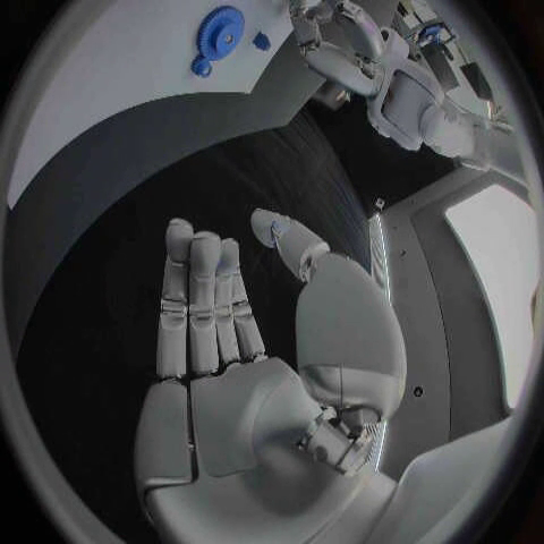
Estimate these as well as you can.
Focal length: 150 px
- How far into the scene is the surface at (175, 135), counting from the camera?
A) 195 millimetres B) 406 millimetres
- A
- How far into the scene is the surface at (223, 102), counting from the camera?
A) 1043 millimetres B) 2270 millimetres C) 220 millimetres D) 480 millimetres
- C
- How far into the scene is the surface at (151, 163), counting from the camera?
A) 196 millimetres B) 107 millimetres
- A
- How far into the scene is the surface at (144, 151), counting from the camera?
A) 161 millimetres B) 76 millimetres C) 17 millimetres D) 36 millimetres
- A
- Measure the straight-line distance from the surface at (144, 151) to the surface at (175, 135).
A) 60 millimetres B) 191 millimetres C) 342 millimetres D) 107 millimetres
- A
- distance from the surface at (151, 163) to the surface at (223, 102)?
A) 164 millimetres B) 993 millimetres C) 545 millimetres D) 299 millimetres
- A
